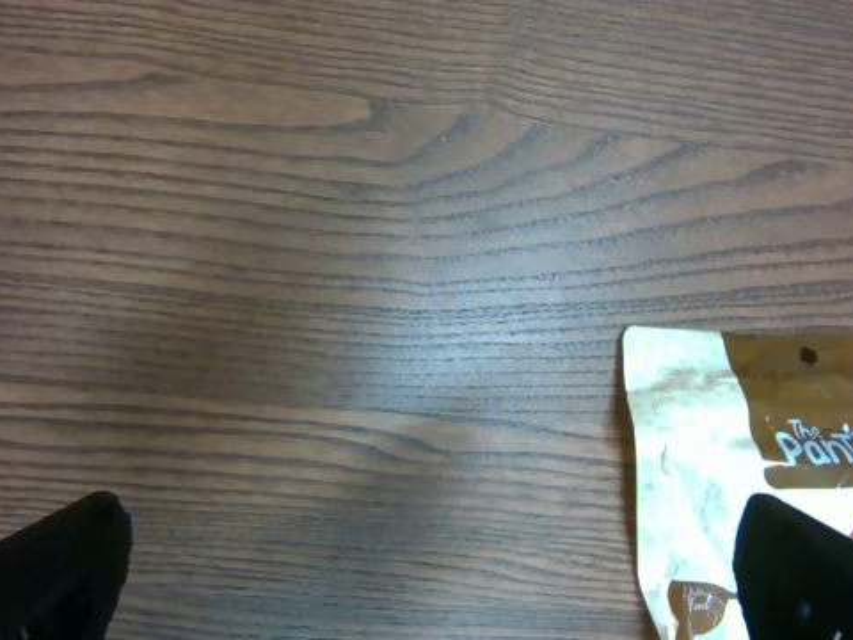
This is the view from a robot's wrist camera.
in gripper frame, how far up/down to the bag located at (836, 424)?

Go 6.3 cm down.

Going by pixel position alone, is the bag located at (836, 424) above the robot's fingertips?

Yes.

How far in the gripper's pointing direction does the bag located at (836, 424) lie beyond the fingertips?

Roughly 11.4 cm ahead of the tips.

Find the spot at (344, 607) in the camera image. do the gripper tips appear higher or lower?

In the camera image, the gripper tips appear higher than the spot at (344, 607).

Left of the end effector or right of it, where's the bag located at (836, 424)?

From what I can see, right.

